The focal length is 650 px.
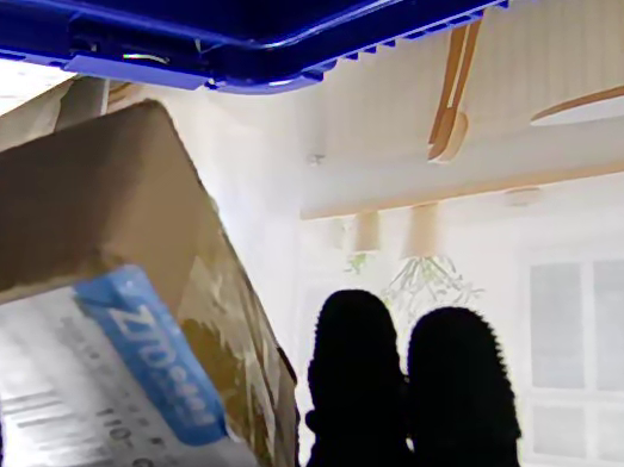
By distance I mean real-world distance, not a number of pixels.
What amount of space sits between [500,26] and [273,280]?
0.313m

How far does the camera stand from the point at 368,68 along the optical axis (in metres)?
0.674

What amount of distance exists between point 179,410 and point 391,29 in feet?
0.672

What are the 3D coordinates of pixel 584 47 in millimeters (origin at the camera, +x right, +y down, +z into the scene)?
(213, -147, 572)

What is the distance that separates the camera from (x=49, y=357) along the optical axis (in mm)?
84

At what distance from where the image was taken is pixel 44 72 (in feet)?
2.328

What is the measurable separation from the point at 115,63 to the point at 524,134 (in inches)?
16.17

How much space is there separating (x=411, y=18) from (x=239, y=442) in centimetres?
19.9

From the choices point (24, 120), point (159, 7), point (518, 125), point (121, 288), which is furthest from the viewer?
point (24, 120)

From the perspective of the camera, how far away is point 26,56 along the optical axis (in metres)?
0.225

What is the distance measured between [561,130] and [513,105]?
4.9 cm

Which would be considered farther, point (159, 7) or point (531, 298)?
point (531, 298)

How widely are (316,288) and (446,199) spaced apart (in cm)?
15.1

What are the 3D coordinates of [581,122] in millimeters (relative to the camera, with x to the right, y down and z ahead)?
(207, -85, 556)

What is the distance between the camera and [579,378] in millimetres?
507

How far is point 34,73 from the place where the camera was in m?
0.706

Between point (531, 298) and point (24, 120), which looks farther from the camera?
point (24, 120)

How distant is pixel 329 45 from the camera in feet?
0.927

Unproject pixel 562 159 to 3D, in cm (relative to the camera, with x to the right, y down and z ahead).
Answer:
(19.3, -5.7, 55.5)

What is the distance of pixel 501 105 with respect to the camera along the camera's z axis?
0.598m

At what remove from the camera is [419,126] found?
2.089 feet

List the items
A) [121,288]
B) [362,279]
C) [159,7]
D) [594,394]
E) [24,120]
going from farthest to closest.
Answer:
[24,120] > [362,279] > [594,394] > [159,7] > [121,288]
